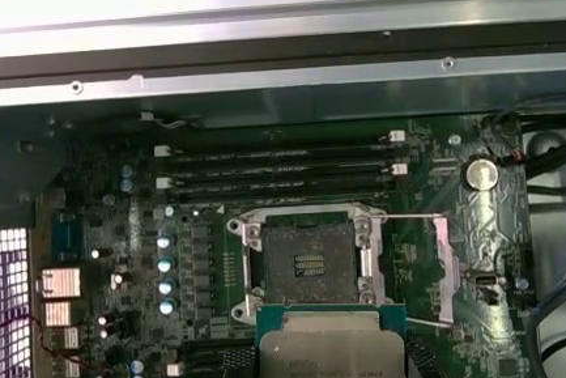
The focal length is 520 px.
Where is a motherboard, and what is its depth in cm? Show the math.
Pixel: (179, 226)
Opposite edges: (37, 267), (531, 266)
Size in the image = sqrt((531 - 37)**2 + (267 - 266)**2) = 494 px
True size ~ 30.6 cm
Depth = focal length * true size / size in the image = 520 * 30.6 / 494 = 32.2 cm
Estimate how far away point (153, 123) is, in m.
0.32
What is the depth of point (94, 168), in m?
0.34
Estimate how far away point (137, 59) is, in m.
0.19
